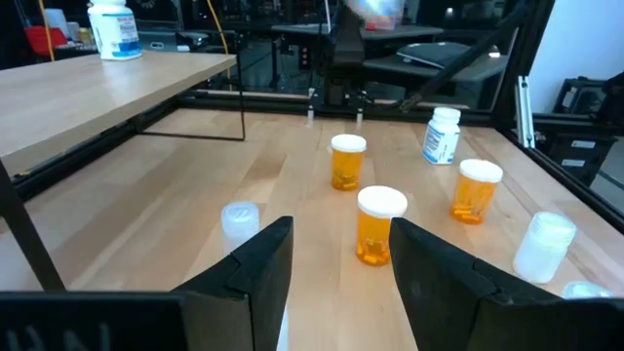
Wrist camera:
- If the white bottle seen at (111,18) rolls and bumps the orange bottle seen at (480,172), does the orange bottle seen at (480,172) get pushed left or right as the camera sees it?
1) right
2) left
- 1) right
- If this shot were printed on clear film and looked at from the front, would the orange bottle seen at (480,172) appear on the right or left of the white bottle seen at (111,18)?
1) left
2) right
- 2) right
